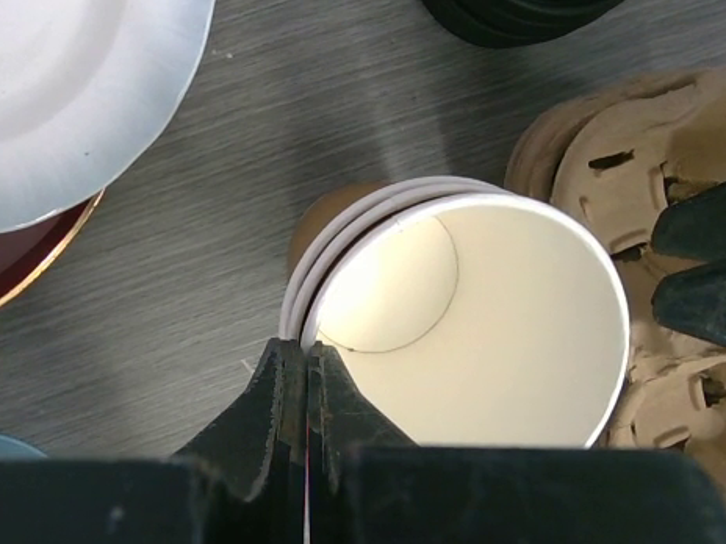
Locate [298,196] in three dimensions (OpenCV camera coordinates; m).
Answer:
(-0.030, -0.035, 0.284)

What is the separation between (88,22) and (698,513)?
258mm

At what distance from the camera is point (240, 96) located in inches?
10.57

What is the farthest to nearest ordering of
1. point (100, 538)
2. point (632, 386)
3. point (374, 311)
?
point (632, 386), point (374, 311), point (100, 538)

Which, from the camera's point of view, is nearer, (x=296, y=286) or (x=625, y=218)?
(x=296, y=286)

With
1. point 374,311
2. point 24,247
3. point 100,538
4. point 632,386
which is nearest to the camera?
point 100,538

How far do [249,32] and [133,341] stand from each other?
0.150m

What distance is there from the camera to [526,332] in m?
0.190

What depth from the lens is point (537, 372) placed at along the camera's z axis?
0.185m

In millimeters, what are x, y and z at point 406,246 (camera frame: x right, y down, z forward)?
(14, -9, 208)

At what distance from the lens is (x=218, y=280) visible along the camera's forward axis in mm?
285

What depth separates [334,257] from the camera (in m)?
0.146

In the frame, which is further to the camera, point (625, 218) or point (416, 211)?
point (625, 218)

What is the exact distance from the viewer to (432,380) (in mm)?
206

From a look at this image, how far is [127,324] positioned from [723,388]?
29.3cm

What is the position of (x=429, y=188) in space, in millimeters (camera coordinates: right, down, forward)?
(16, -21, 155)

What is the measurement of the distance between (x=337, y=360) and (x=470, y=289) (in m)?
0.094

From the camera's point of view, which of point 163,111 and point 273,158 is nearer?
point 163,111

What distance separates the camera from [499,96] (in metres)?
0.294

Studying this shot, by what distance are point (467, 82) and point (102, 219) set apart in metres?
0.178

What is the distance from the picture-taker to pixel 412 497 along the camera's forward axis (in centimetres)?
3.3

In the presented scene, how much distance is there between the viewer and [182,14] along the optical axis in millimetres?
218

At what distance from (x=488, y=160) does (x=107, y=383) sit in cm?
21.2
